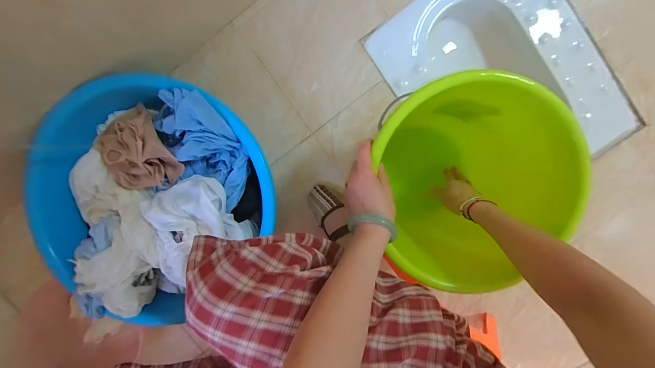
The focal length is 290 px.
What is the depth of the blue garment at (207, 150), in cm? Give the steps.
Opposite edges: (159, 90), (237, 204)
Physical size ≈ 26.3 cm
Size in the image = sqrt((237 - 159)^2 + (204 - 90)^2) = 138 px
Distance = focal length * physical size / size in the image = 290 * 26.3 / 138 = 55.3 cm
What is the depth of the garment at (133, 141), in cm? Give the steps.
Opposite edges: (125, 111), (171, 184)
Physical size ≈ 16.5 cm
Size in the image = sqrt((171 - 125)^2 + (184 - 111)^2) = 86 px
Distance = focal length * physical size / size in the image = 290 * 16.5 / 86 = 55.6 cm
